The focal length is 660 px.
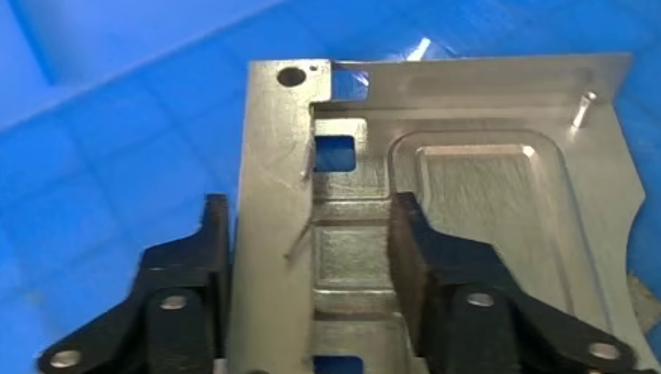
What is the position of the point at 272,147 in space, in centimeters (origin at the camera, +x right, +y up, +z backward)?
(-2.0, 1.3, -21.7)

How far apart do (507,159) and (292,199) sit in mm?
82

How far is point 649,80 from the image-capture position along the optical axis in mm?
284

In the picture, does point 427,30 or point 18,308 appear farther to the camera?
point 427,30

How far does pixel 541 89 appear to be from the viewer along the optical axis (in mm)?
255

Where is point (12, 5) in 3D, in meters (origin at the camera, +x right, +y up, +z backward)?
(-0.124, 0.071, -0.246)

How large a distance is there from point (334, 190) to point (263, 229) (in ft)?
0.13

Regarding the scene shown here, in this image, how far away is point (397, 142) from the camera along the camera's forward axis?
0.24 m

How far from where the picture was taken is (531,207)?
222mm

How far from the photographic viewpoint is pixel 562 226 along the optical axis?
0.715ft

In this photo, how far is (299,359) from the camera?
170mm

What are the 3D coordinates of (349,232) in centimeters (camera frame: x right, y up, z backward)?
(0.6, -1.5, -21.4)

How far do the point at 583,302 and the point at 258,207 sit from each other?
100mm

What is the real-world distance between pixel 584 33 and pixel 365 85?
0.12 meters

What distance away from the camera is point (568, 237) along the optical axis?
0.21 metres

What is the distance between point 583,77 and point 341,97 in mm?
90

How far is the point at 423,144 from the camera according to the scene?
242 millimetres

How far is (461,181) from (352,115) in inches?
1.98

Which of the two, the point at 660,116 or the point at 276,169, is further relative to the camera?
the point at 660,116

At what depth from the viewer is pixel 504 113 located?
253 mm
